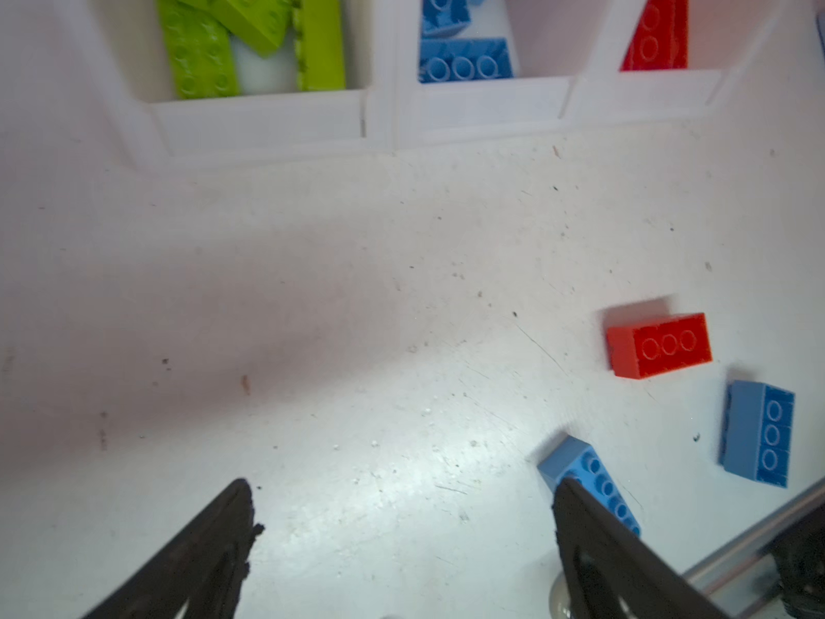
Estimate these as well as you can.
- To push the small red studded plastic brick at (656,346) off the nearer of the photo's left and right edges, which side of it do I poke, left or right?
A. right
B. left
- B. left
- In the camera's image, would moving the lime green lego at (195,37) straight to the right head it toward the small red studded plastic brick at (656,346)?
A. yes
B. no
- A. yes
- If a divider were set up midway between the small blue brick at (759,405) and the lime green lego at (195,37), which compartment would the lime green lego at (195,37) end up in, from the camera's view: right or left?
A. right
B. left
- B. left
